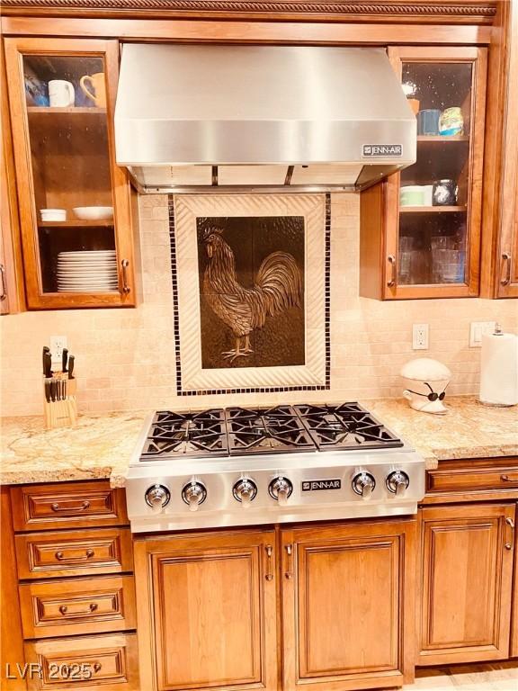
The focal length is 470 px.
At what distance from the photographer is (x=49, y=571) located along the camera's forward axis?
5.43ft

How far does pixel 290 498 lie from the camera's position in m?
1.62

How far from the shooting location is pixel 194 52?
5.76ft

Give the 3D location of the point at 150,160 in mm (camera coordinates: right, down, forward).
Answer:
(-345, -588, 1500)

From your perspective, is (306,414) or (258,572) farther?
(306,414)

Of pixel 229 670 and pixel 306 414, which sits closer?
pixel 229 670

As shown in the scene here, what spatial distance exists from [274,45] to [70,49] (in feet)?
2.53

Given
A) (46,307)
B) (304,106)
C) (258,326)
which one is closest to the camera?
(304,106)

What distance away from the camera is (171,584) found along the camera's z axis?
1658 millimetres

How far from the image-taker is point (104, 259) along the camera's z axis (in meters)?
1.92

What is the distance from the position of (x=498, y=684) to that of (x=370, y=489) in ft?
3.43

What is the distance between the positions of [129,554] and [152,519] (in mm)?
180

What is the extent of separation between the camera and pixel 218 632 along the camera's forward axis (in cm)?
169

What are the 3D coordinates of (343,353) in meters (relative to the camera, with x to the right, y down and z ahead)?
(0.42, 0.04, 2.34)

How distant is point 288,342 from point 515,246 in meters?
1.07

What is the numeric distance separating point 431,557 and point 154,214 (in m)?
1.83

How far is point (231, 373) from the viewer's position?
2.29 metres

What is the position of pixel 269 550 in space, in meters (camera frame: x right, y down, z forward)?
(0.04, 0.72, 1.67)

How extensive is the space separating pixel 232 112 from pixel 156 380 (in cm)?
124

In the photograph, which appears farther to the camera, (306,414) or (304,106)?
(306,414)

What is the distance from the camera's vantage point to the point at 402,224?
2.01m

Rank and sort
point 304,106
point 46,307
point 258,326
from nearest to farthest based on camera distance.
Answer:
point 304,106
point 46,307
point 258,326

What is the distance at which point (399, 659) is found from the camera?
1.78m
